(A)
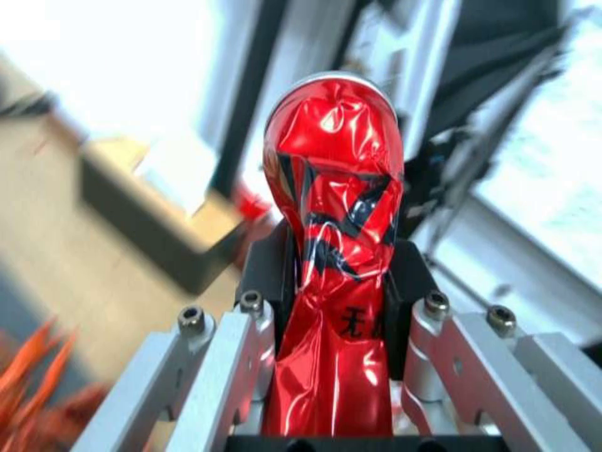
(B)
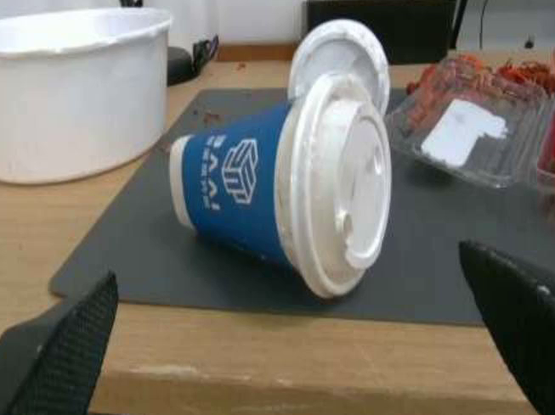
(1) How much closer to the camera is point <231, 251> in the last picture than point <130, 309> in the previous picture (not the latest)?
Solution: 17.8 centimeters
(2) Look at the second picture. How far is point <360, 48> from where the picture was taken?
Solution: 35.6 centimeters
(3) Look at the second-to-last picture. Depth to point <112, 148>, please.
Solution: 53.6 centimeters
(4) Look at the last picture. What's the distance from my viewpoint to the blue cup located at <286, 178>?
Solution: 19.8 centimeters
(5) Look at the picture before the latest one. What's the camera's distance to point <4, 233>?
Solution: 44.1 centimeters
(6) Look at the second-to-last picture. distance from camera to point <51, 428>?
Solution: 30.1 centimeters
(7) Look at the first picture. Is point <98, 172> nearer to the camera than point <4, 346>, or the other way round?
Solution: Point <4, 346>
